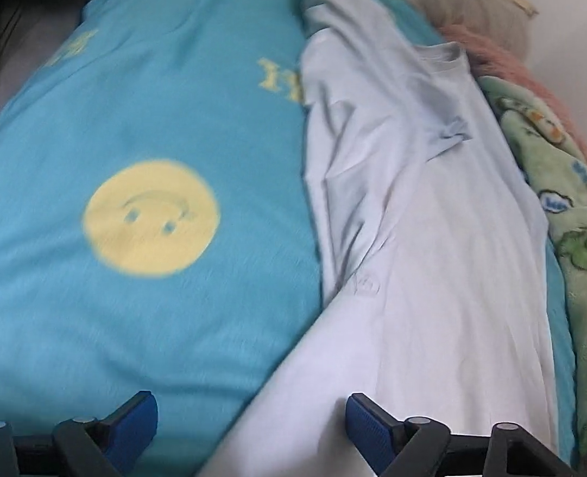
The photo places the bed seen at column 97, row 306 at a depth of 0.17 m.
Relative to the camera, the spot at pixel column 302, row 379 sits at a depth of 0.18 m.
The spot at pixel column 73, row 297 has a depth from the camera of 0.16 m.
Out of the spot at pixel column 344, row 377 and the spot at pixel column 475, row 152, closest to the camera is the spot at pixel column 344, row 377.
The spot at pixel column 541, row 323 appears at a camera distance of 0.40 m.
